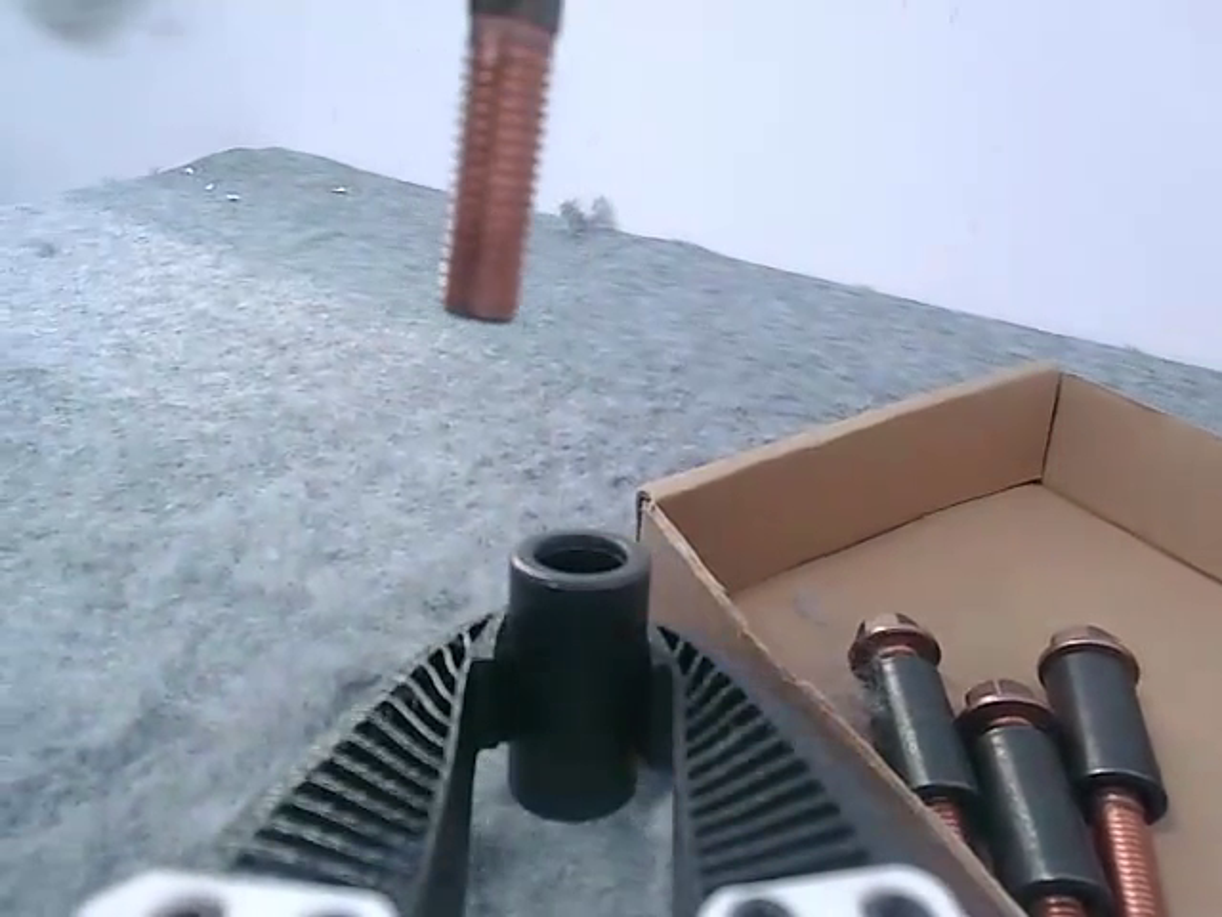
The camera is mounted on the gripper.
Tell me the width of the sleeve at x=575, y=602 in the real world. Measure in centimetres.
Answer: 2.1 cm
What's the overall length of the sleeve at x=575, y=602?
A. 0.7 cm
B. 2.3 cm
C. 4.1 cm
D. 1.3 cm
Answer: C. 4.1 cm
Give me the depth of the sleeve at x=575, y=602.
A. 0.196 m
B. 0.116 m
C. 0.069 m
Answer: B. 0.116 m
